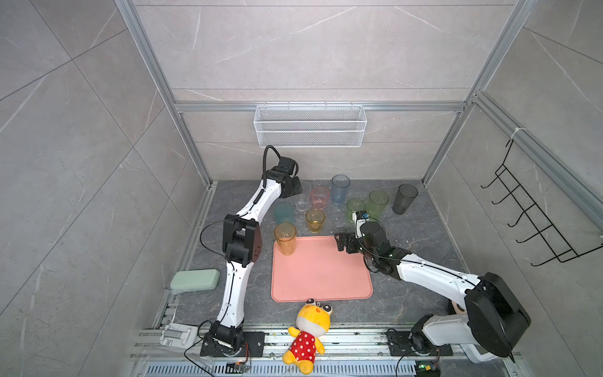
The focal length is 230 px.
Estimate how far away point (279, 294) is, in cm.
85.3
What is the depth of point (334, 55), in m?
0.81
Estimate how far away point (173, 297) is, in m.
0.87
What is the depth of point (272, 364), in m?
0.71
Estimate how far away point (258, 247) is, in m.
0.64
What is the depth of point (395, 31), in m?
0.76
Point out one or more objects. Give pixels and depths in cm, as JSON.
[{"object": "blue tall glass", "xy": [340, 185], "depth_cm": 103.4}, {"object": "clear glass", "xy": [301, 206], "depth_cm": 109.4}, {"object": "pink plastic tray", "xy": [316, 265], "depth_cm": 92.7}, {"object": "white clip device", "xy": [179, 335], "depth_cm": 74.9}, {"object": "black wire hook rack", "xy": [563, 252], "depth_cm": 59.5}, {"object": "yellow plush toy red dress", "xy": [313, 319], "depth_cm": 73.0}]
